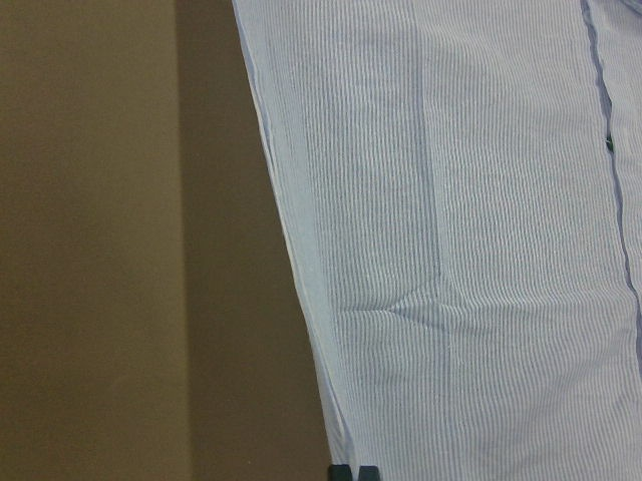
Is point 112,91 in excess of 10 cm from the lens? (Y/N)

Y

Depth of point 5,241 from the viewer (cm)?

20.9 cm

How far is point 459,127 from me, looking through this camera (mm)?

280 mm

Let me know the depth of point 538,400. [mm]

255 mm

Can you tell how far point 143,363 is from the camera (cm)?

21.3 cm

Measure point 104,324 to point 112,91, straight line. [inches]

4.6 in

